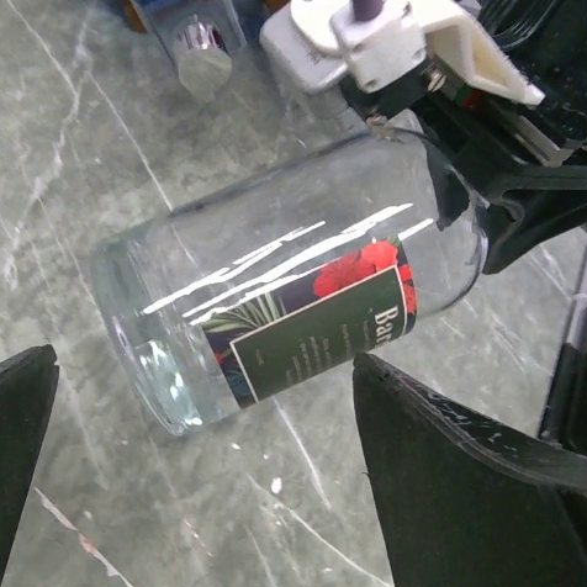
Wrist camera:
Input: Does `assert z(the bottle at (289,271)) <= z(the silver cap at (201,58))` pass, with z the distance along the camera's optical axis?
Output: Yes
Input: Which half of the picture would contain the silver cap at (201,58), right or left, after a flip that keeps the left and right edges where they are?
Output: Left
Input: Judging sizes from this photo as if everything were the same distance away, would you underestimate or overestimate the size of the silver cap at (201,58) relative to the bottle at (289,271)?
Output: Underestimate
